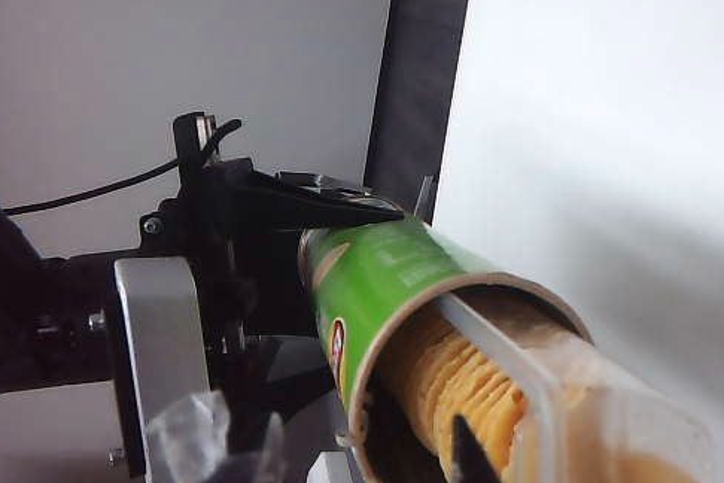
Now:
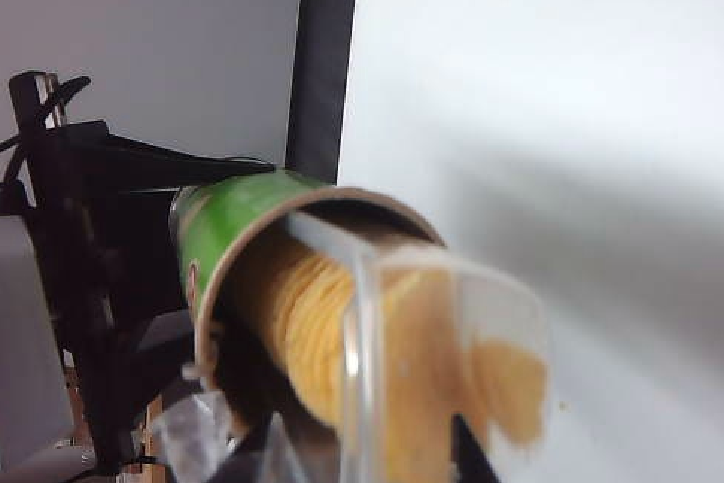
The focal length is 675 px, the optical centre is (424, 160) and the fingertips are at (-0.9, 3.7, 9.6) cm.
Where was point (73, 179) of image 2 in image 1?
[225, 217]
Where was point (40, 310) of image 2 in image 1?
[199, 349]
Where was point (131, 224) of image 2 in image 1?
[266, 255]
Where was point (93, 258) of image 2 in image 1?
[233, 290]
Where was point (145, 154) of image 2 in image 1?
[288, 195]
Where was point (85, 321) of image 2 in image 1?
[222, 346]
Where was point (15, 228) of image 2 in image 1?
[182, 272]
